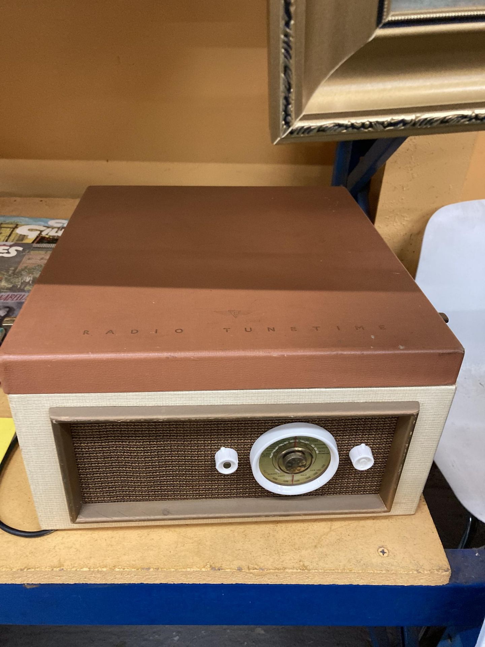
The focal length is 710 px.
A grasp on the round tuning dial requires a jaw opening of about 7.8 centimeters.
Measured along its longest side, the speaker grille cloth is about 27.6 centimeters.
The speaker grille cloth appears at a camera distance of 62.5 centimeters.
